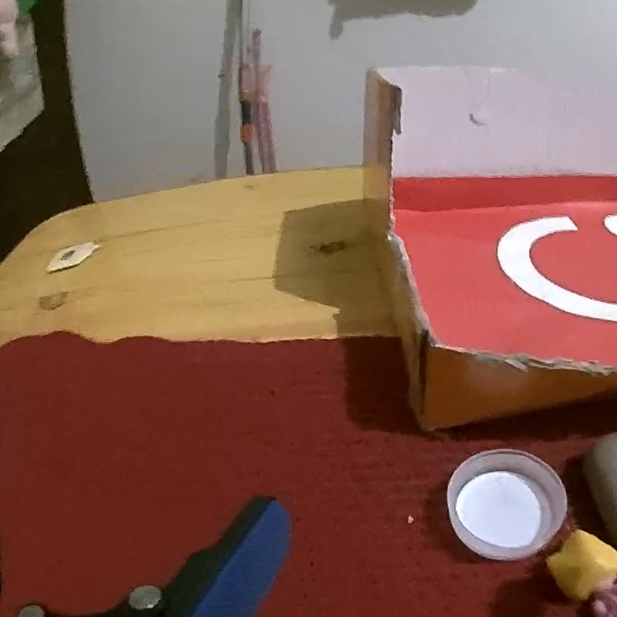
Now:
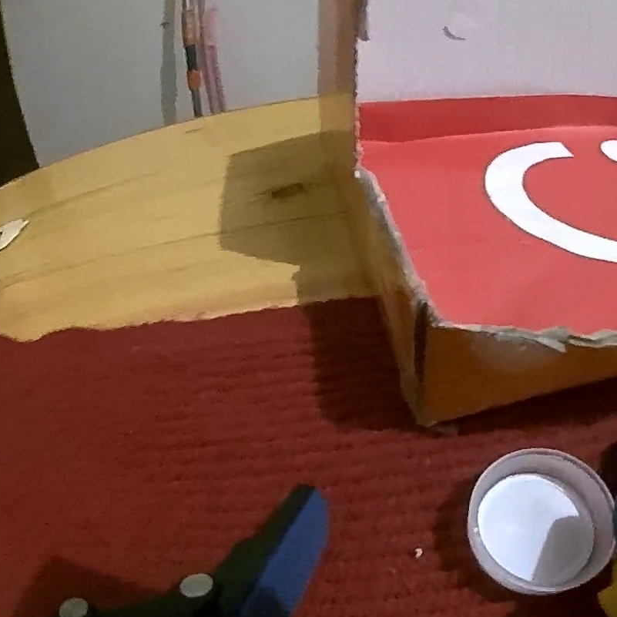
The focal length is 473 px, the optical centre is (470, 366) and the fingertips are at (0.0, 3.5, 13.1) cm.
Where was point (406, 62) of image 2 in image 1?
[435, 144]
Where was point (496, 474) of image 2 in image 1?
[476, 468]
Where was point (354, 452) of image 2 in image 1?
[369, 446]
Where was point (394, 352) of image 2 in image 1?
[408, 376]
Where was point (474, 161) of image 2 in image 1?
[490, 232]
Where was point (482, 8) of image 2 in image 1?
[502, 98]
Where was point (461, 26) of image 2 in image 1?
[483, 113]
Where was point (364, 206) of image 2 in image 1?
[393, 263]
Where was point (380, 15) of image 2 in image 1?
[412, 109]
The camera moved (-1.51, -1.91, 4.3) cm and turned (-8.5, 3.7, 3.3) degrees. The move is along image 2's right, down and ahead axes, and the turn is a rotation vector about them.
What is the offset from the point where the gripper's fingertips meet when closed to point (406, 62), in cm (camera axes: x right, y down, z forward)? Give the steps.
In image 1: (435, 144)
Lens distortion: too large to triangulate
Depth ≈ 23.3 cm
Right of the camera ≈ -3.7 cm
Down from the camera ≈ -17.8 cm
Offset = (right, down, depth) - fingertips = (-3.7, -17.8, 23.3) - (0.0, 3.5, 13.1) = (-3.7, -21.3, 10.2) cm
Is that point where the fingertips would close? no
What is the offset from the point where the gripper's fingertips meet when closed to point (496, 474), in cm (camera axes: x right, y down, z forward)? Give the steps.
In image 1: (476, 468)
Lens distortion: small
Without the rotation = (476, 468) rotated by (8.5, -3.7, -3.3) degrees = (449, 397)
Parallax in y = 397 - 474 = -77 px
Pixels from centre = 397 - 366 = 31 px
Depth = (focal length × move down - pixels from centre × move ahead) / parallax = (473 × (-1.91) - 31 × 4.3) / (-77) = (-903.43 - 133.3) / (-77) = -1036.73 / (-77) = 13.5 cm
Right of the camera = (x - centre x) × depth / focal length = (496 - 470) × 13.5 / 473 = 0.7 cm
Down from the camera = (y - centre y) × depth / focal length = (474 - 366) × 13.5 / 473 = 3.1 cm
Offset = (right, down, depth) - fingertips = (0.7, 3.1, 13.5) - (0.0, 3.5, 13.1) = (0.7, -0.4, 0.4) cm
Is that point where the fingertips would close? maybe
